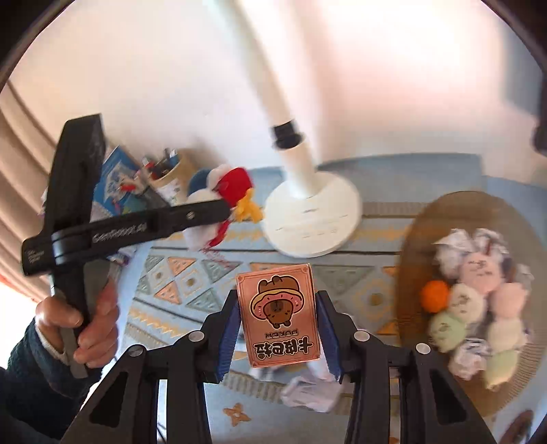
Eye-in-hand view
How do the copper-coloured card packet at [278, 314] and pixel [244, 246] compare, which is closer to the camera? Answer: The nearer one is the copper-coloured card packet at [278, 314].
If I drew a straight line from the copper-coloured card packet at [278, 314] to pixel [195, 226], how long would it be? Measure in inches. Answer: That's roughly 3.8 inches.
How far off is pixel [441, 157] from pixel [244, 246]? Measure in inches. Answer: Roughly 14.8 inches.
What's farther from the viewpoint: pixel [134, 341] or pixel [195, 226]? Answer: Pixel [134, 341] is further away.
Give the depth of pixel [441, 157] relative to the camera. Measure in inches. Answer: Looks like 10.0 inches.
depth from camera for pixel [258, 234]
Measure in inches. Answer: 13.7 inches.
